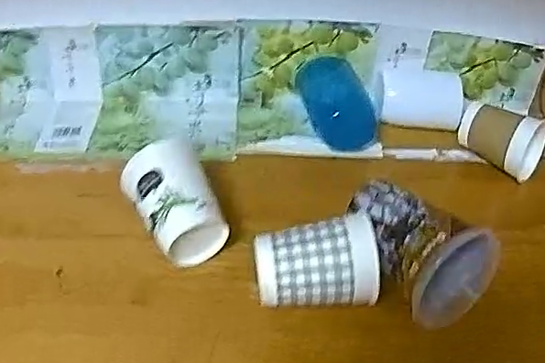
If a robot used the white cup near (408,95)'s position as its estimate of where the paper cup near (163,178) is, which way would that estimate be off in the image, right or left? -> Right
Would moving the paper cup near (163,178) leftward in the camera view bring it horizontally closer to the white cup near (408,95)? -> No
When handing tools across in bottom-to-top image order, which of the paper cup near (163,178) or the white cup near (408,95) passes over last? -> The white cup
